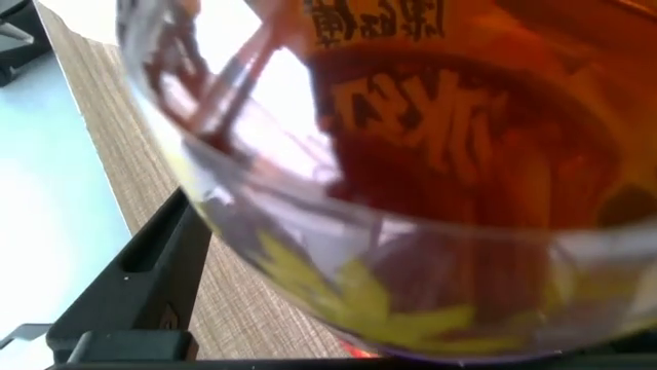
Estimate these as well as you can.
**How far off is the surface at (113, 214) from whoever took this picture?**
1.056m

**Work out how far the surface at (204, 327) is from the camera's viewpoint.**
0.190m

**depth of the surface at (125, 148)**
0.247m

